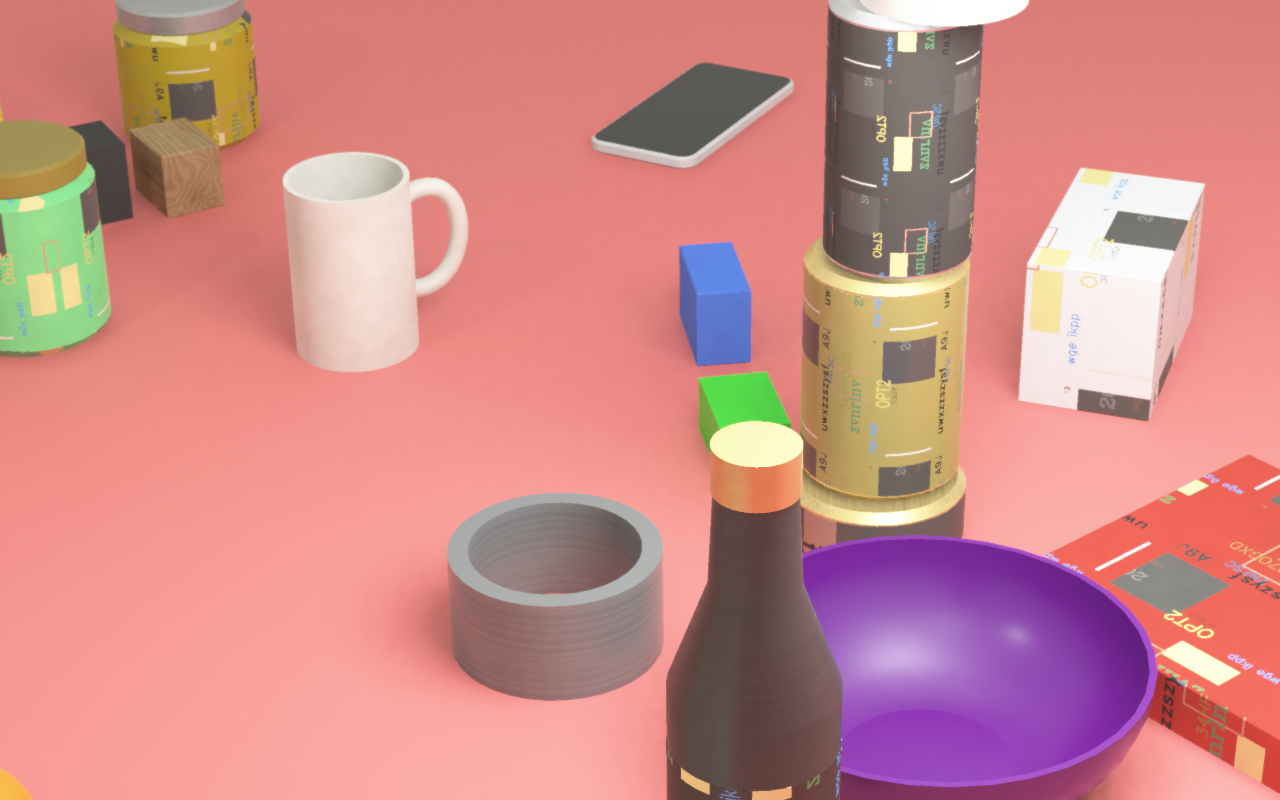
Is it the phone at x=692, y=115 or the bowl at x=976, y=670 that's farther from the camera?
The phone
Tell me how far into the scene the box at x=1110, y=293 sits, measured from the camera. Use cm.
130.1 centimeters
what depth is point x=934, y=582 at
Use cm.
112.6 centimeters
